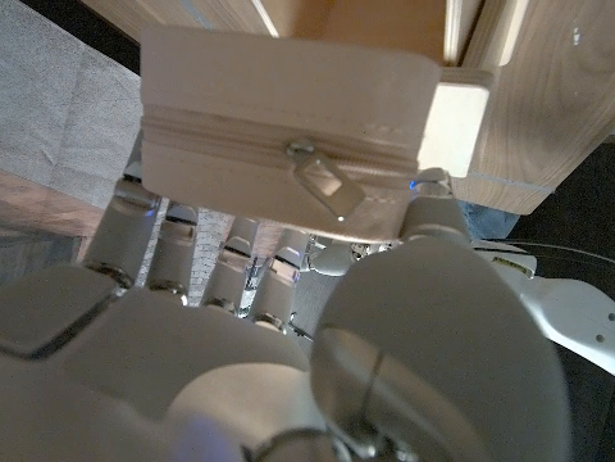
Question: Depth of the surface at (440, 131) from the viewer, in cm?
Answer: 22.3

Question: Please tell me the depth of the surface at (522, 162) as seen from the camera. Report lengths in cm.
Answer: 49.0

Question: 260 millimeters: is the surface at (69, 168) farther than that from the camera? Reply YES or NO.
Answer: YES.

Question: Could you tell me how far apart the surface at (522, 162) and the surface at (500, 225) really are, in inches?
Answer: 17.0

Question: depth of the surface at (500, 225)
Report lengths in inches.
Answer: 34.0

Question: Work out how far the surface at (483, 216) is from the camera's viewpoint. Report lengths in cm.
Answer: 86.3

